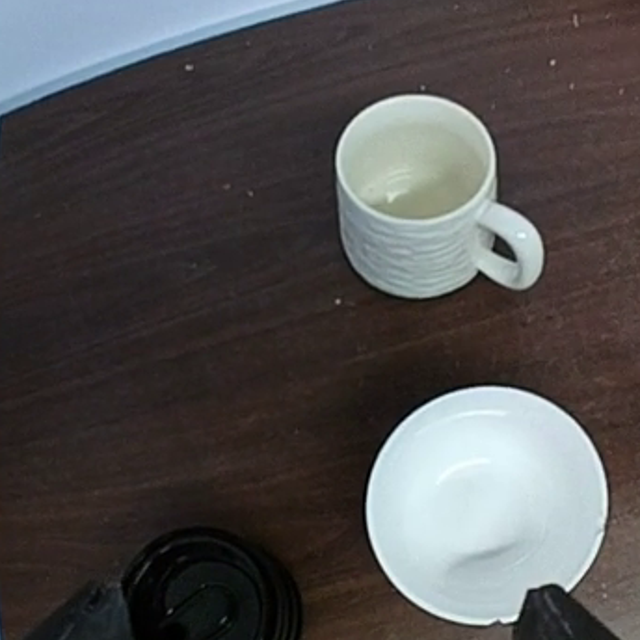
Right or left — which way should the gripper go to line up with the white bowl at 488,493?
Right

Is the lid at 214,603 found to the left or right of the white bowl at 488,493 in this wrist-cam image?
Left

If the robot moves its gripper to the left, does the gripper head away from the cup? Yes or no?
Yes

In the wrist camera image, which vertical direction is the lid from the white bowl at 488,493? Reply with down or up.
Down

